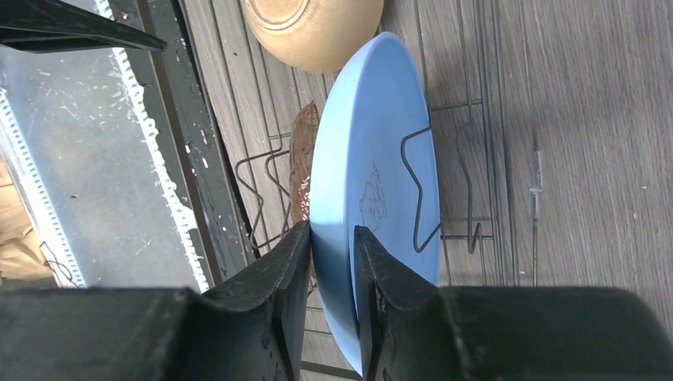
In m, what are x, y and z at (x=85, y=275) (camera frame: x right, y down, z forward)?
(-0.493, 0.162, 0.661)

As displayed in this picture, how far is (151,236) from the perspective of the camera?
1.725 ft

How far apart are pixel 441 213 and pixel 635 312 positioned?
28.9 centimetres

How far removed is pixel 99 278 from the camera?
638mm

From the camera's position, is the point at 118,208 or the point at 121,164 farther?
the point at 118,208

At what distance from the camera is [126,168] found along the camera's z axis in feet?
1.663

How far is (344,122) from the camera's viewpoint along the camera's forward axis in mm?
132

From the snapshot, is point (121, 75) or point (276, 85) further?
point (121, 75)

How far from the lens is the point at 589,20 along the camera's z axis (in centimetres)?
23.3

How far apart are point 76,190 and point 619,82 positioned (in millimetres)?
744

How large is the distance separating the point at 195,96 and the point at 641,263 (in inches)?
18.19

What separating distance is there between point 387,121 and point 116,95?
441 millimetres

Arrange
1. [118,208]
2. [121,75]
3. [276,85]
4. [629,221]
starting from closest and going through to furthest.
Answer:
[629,221]
[276,85]
[121,75]
[118,208]

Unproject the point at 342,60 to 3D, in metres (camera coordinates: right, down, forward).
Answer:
(0.003, -0.101, 0.264)

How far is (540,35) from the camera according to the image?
0.811 ft

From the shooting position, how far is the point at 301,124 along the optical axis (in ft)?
0.819

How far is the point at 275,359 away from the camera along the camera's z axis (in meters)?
0.066

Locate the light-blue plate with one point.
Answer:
(372, 159)
